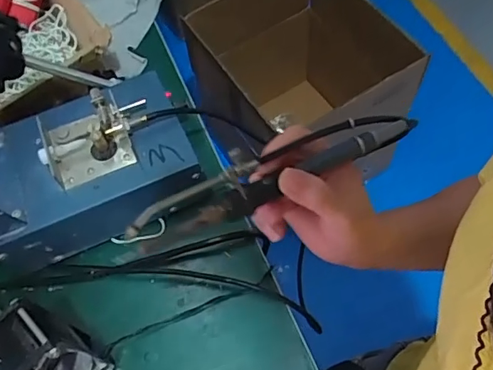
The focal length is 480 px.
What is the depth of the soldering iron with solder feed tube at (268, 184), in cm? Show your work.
Edge pixels: (133, 237), (391, 117)
Actual span ≈ 18.2 cm
Apparent span = √((391 - 133)² + (237 - 117)²) = 285 px
Depth = focal length × actual span / apparent span = 480 × 18.2 / 285 = 30.7 cm
